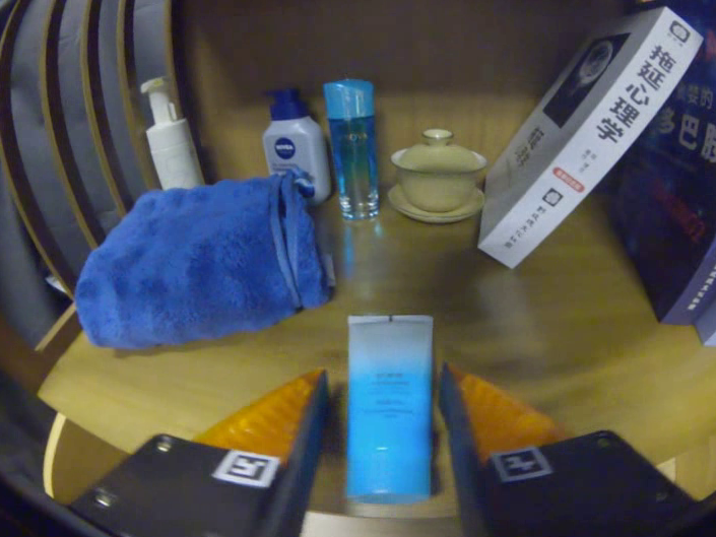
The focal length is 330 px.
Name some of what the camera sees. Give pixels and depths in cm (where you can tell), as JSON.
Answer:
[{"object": "white pump bottle", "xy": [172, 135], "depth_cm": 25.2}, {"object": "tall clear blue bottle", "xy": [351, 146]}, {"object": "slatted side panel", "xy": [75, 114]}, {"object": "saucer", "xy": [436, 215], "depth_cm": 26.2}, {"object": "blue cap", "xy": [286, 106], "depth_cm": 26.2}, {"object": "blue-and-white tube", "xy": [390, 408], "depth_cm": 11.9}]

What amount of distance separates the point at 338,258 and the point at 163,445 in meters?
0.199

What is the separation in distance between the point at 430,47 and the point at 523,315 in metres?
0.286

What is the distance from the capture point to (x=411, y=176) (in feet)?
0.813

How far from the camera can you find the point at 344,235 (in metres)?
0.280

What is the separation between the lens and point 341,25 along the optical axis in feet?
0.783

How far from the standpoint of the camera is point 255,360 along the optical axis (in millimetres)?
174

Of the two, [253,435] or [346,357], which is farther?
[346,357]

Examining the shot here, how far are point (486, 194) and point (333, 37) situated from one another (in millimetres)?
235

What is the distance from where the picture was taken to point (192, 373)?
0.547 ft

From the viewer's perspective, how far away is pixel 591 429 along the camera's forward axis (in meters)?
0.112

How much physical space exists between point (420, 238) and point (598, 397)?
19.1 cm

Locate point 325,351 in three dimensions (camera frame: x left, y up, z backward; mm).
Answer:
(18, -53, -177)

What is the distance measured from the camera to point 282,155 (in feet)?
0.970

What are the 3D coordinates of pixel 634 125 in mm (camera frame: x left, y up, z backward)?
(-153, 91, -120)

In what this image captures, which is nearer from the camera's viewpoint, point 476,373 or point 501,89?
point 476,373

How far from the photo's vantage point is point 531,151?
0.690 feet

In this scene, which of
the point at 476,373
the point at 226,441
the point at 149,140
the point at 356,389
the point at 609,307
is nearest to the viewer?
the point at 226,441
